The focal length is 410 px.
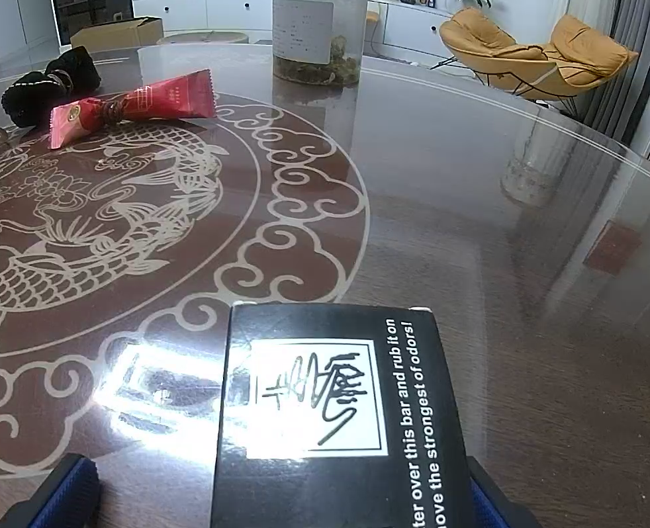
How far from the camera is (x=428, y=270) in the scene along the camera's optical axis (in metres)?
0.18

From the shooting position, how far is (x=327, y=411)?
8.5cm

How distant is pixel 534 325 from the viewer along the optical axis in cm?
16.0

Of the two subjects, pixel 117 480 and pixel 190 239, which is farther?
pixel 190 239

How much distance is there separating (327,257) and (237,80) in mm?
251

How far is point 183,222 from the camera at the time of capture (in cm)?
18.2

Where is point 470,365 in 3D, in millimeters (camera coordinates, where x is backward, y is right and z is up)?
(-140, 54, -35)

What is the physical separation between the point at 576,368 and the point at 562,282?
5.3cm

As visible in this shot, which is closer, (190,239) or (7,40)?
(190,239)

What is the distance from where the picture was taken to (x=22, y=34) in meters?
2.85

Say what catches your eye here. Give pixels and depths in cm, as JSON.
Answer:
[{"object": "black box", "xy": [337, 503], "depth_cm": 7.0}]

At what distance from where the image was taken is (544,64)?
4.384 ft

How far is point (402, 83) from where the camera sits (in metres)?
0.38

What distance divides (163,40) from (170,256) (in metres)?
2.98

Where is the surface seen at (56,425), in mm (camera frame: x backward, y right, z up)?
(-103, -87, -50)

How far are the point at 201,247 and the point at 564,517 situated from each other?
6.96 inches

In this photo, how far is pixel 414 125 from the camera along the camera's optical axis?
296 mm

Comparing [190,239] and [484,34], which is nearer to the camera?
[190,239]
